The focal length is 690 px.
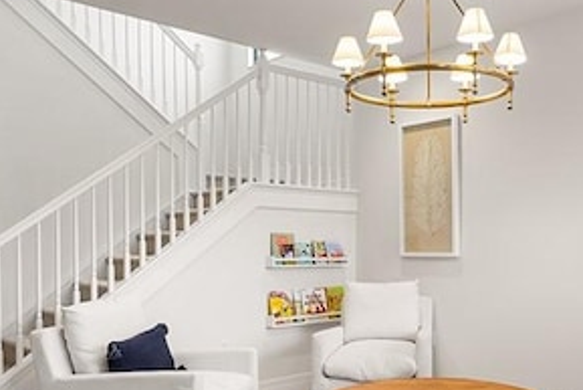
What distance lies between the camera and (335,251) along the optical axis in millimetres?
5987

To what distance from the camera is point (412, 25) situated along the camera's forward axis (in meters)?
5.02

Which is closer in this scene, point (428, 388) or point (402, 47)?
point (428, 388)

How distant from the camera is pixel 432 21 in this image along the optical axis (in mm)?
4862

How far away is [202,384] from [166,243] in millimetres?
2198

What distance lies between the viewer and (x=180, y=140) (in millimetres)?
6217

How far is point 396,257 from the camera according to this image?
5723mm

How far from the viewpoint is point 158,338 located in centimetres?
374

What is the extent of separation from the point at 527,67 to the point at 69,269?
12.0 ft

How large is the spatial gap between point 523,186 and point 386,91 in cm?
203

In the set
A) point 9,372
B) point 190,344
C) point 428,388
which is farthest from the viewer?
point 190,344

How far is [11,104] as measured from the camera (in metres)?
5.42

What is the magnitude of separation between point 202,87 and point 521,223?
3527mm

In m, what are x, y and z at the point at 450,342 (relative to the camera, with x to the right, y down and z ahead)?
(1.23, 1.13, 5.15)

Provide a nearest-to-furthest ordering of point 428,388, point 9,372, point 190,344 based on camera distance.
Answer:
1. point 428,388
2. point 9,372
3. point 190,344

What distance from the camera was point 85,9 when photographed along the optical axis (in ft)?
19.6

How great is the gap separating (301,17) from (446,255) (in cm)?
203

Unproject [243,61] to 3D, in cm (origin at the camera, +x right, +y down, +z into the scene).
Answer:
(-47, -137, 758)

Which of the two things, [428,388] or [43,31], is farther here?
[43,31]

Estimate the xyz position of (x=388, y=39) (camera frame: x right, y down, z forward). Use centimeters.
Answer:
(40, -63, 289)

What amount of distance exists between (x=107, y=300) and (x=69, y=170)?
1.78m

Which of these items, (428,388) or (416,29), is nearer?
(428,388)

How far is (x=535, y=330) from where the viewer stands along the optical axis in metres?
4.55
